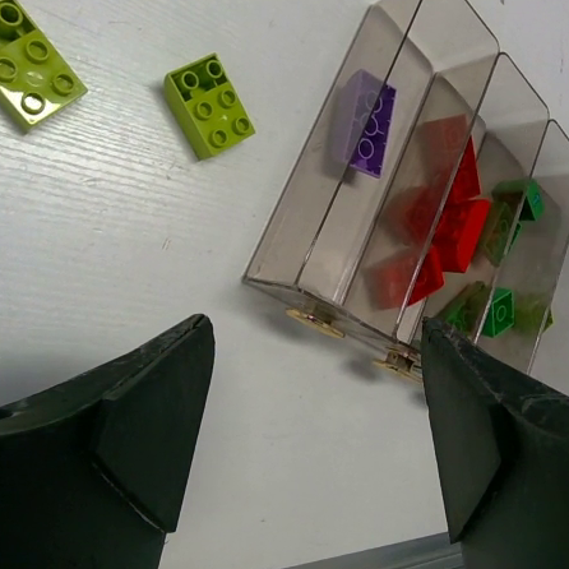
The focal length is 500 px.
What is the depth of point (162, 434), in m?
0.107
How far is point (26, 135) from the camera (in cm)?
23.5
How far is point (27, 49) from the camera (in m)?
0.215
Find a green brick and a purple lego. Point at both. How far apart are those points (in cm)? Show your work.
Green brick: at (7, 52), depth ≈ 21.3 cm
Purple lego: at (361, 133), depth ≈ 31.9 cm
Offset across the image ≈ 15.9 cm
Depth offset = 31.9 − 21.3 = 10.6 cm
Distance = √(offset across the image² + depth offset²) = √(15.9² + 10.6²) = 19.1 cm
